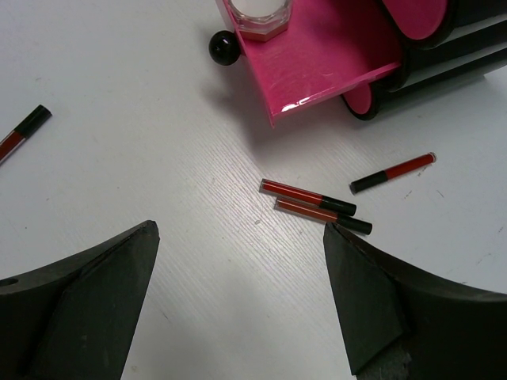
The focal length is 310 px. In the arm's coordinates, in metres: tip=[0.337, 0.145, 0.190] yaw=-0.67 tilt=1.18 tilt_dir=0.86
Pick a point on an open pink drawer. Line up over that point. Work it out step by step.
Open pink drawer: at (332, 55)
Going straight down, the gripper lands at: (234, 259)
Offset right in the picture ≈ 0.089 m
Offset up in the picture ≈ 0.187 m
Picture right, in the arm's axes = (cos(yaw), sin(yaw)) = (cos(-0.67), sin(-0.67)) = (0.784, -0.621)
Picture up, in the arm's axes = (-sin(yaw), cos(yaw)) = (0.621, 0.784)
Move = offset right × picture right + offset up × picture up = 0.089 × (0.784, -0.621) + 0.187 × (0.621, 0.784) = (0.186, 0.091) m
Goal = tip + move = (0.337, 0.145) + (0.186, 0.091) = (0.523, 0.236) m
Length of the move = √(0.186² + 0.091²) = 0.207 m
Lined up before the move (within 0.02 m)? 0.207 ≥ 0.02, so no
